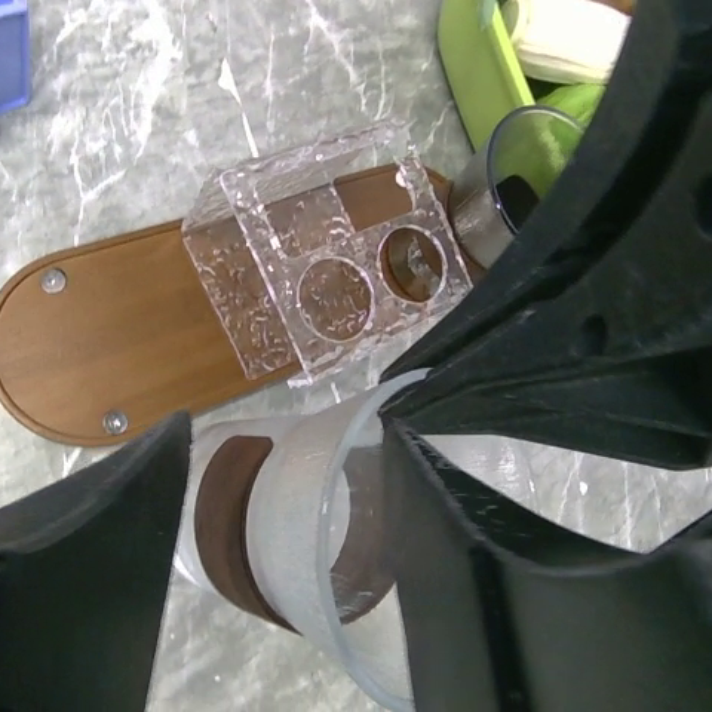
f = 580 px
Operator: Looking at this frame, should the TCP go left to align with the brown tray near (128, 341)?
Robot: yep
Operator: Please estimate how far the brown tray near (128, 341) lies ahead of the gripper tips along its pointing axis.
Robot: 11.3 cm
